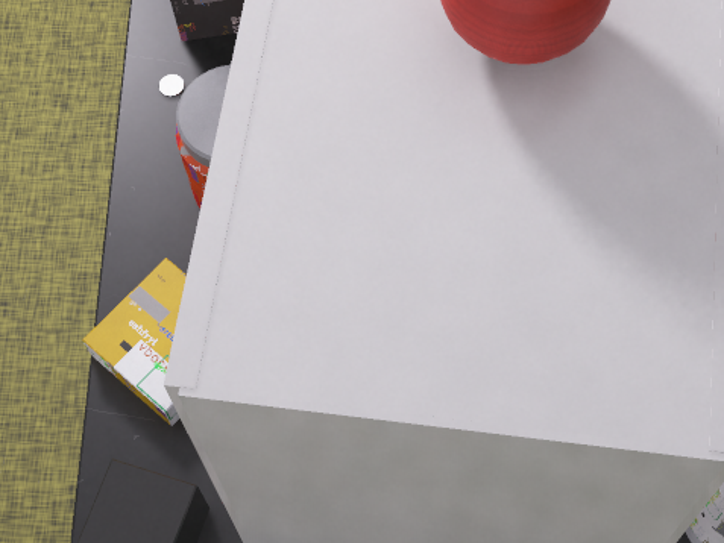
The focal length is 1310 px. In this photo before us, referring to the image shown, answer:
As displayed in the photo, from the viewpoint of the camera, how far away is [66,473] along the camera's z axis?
4.807 ft

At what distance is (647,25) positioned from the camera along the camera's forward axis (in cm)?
60.5

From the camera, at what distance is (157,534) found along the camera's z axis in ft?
2.460

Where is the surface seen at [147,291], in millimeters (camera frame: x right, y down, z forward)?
(-138, 13, 844)

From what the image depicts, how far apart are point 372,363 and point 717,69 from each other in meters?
0.210

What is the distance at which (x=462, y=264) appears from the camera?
557 millimetres

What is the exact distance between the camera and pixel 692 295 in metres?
0.547

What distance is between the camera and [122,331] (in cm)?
83.3

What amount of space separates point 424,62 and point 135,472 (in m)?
0.315

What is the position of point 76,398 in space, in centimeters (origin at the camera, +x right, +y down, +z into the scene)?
(-32.9, 14.6, 150.3)

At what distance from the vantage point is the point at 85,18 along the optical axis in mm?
1727

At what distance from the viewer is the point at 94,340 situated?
831 millimetres

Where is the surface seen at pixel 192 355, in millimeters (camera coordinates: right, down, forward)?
(-71, 35, 543)

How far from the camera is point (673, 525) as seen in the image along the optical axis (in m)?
0.612
